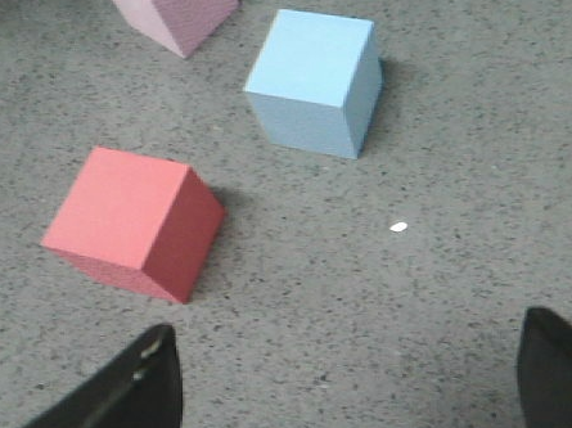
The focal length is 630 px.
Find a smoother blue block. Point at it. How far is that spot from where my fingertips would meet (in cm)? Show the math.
Where the fingertips would meet: pixel (359, 364), depth ≈ 11.7 cm
Smoother blue block: pixel (314, 84), depth ≈ 34.7 cm
Ahead = object depth − fingertip depth = 34.7 − 11.7 = 23.0 cm
Right of the fingertips ≈ -1.9 cm
Down from the fingertips ≈ -9.1 cm
Distance = √(ahead² + right² + down²) = √(23.0² + (-1.9)² + (-9.1)²) = 24.8 cm
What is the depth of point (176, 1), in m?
0.418
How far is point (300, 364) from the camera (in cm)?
34.2
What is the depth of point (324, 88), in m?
0.346
